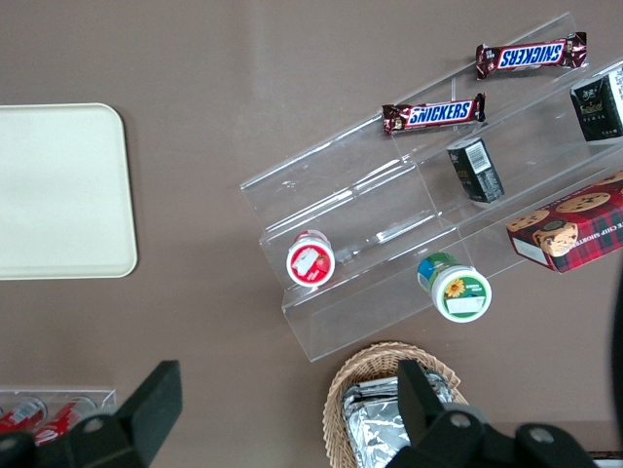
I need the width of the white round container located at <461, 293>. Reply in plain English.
The white round container located at <461, 293> is roughly 1.9 in across.
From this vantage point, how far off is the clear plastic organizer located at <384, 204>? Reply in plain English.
The clear plastic organizer located at <384, 204> sits 22.1 in from the camera.
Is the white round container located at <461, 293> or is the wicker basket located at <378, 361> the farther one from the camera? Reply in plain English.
In this photo, of the white round container located at <461, 293> and the wicker basket located at <378, 361>, the more distant one is the wicker basket.
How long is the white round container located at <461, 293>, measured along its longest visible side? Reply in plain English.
The longest measurement of the white round container located at <461, 293> is around 3.2 in.
